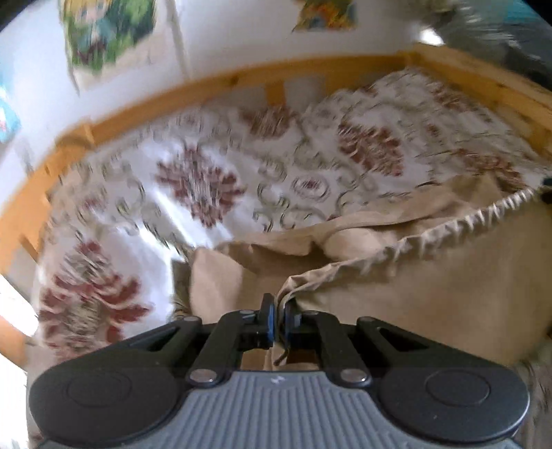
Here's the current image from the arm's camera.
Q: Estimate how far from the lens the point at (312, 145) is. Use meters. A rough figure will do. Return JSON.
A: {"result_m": 0.52}
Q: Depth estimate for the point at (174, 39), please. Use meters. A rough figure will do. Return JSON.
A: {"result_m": 0.46}
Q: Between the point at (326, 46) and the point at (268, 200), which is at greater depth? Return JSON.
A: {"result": "point at (326, 46)"}
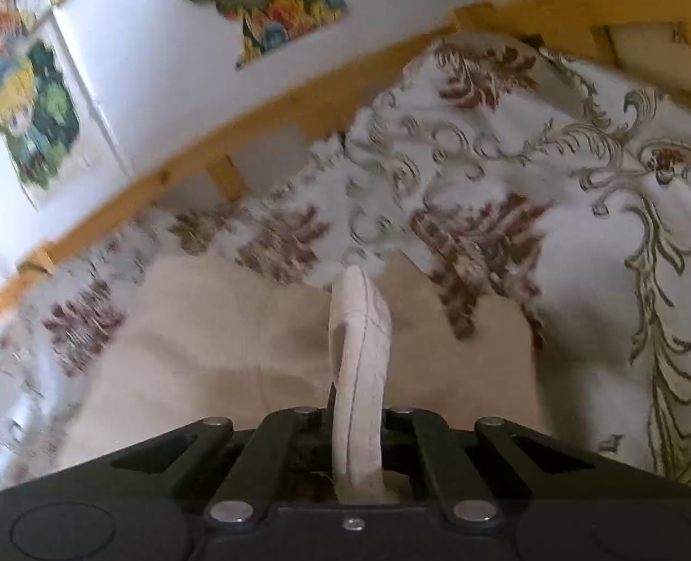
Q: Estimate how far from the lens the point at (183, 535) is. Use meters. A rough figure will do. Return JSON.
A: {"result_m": 0.05}
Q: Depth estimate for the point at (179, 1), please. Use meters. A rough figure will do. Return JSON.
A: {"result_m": 0.63}
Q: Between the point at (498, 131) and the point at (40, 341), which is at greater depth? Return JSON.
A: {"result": "point at (40, 341)"}
